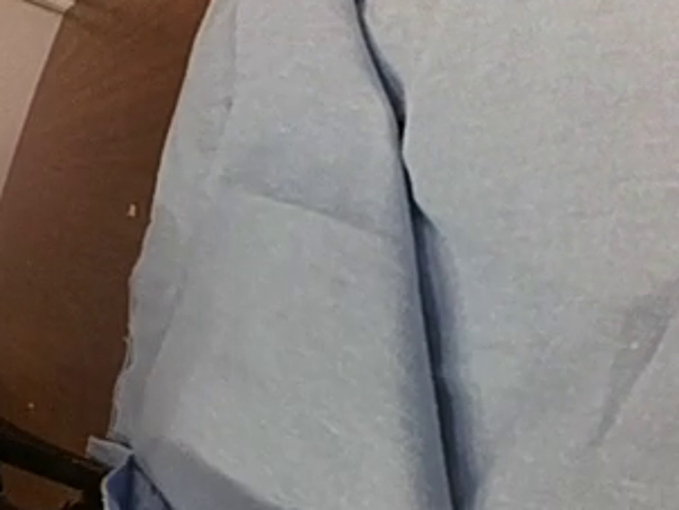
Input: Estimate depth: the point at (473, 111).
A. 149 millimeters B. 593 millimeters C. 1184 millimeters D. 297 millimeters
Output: A. 149 millimeters
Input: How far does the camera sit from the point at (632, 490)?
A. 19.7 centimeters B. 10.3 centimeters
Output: B. 10.3 centimeters
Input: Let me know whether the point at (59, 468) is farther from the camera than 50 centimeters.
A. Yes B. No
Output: B. No
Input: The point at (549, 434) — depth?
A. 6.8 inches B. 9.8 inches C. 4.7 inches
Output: C. 4.7 inches
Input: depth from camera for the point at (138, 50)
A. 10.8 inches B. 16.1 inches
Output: B. 16.1 inches
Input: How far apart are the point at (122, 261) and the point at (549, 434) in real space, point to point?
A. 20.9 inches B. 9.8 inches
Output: B. 9.8 inches
